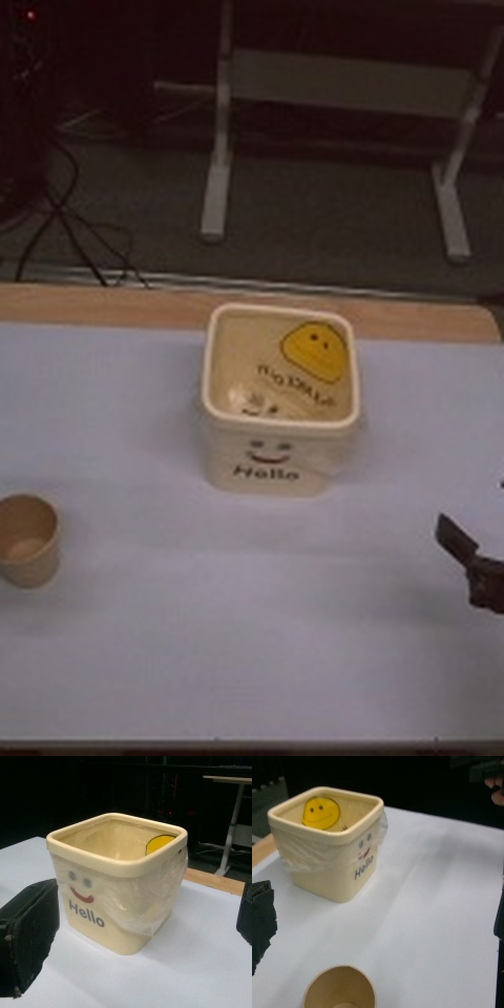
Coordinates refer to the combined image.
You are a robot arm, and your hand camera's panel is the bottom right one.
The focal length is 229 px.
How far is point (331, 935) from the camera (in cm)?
37.5
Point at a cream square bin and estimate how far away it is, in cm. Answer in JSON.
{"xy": [328, 839], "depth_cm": 32.7}
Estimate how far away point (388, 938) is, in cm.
37.1
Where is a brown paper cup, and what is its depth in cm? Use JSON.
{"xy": [338, 989], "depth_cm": 27.7}
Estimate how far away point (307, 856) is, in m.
0.369
